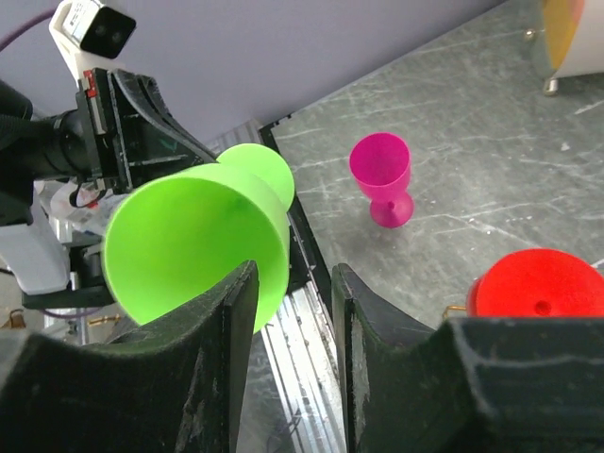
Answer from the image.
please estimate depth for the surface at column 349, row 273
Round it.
13 centimeters
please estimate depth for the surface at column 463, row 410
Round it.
3 centimeters
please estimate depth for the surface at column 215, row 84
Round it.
70 centimeters
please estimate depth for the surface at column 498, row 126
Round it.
64 centimeters
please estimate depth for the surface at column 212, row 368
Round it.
8 centimeters
